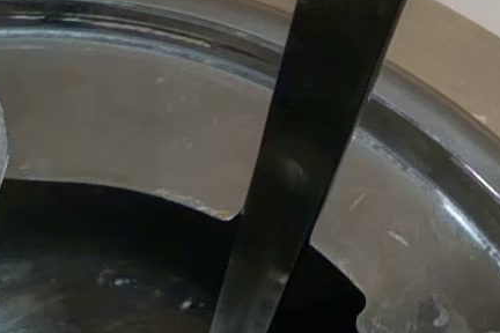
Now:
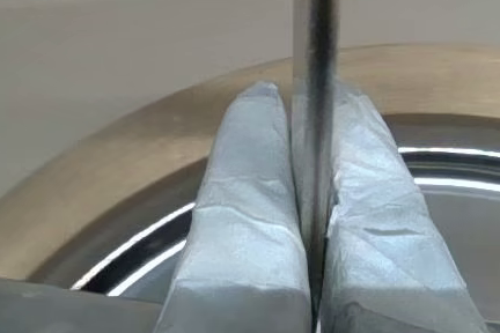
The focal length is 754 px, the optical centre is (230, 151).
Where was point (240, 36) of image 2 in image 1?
out of view
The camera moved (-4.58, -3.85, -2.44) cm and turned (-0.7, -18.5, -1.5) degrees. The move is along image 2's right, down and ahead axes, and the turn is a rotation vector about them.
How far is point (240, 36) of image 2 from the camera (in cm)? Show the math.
Same point in image 1: out of view, so can't triangulate
Estimated depth ~ 25.9 cm
